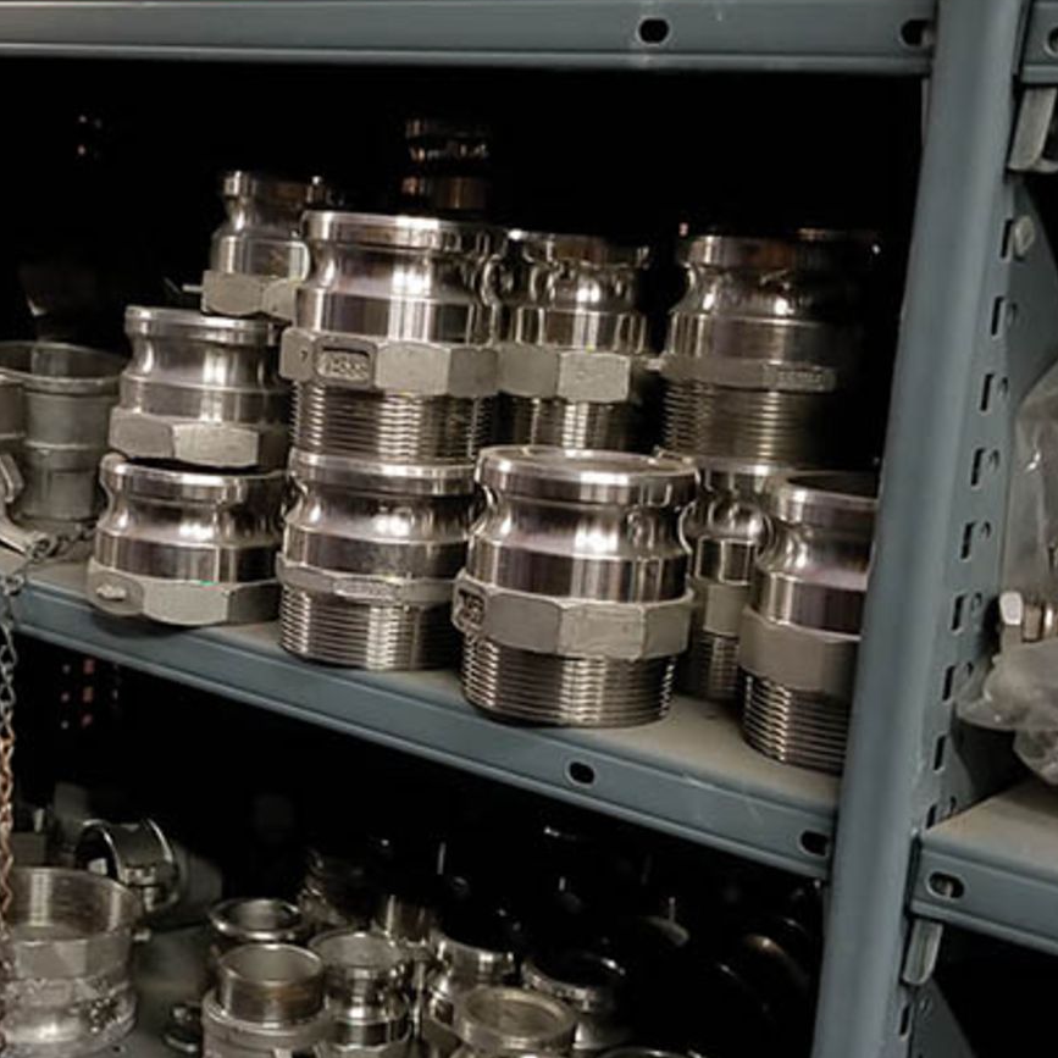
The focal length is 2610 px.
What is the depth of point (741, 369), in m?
1.565
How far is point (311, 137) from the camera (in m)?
2.110
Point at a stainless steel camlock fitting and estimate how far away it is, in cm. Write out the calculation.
Pixel: (807, 618)
Endpoints: (787, 760), (825, 475)
Span in pixels = √((825 − 787)² + (760 − 475)²) = 288 px
True span ≈ 16.0 cm
Depth = focal length × true span ÷ span in pixels = 2610 × 16.0 ÷ 288 = 145.0 cm
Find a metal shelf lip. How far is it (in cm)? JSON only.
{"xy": [338, 27], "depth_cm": 154.3}
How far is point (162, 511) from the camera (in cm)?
171.5
